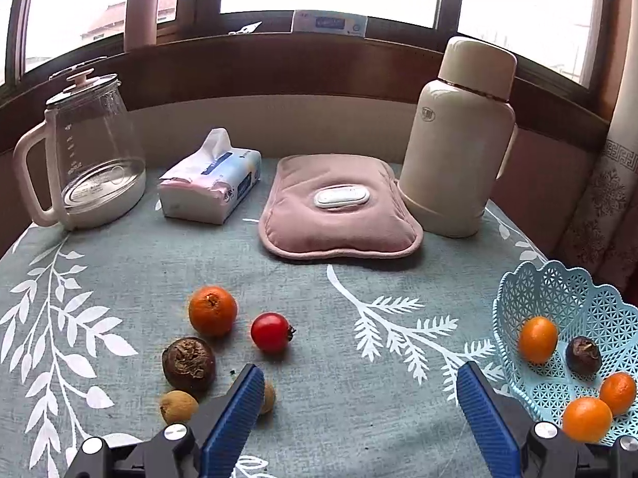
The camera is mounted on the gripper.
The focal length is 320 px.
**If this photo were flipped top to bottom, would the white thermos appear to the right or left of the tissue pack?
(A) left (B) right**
B

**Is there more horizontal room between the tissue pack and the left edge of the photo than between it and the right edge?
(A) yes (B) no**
B

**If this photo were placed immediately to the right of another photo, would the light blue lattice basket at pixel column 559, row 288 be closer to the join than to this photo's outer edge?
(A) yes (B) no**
B

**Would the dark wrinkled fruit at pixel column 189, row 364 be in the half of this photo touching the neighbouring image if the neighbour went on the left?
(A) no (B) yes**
B

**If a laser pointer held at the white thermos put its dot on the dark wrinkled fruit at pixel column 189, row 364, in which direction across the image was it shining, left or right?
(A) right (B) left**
B

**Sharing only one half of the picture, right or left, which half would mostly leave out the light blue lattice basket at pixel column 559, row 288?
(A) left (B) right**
A

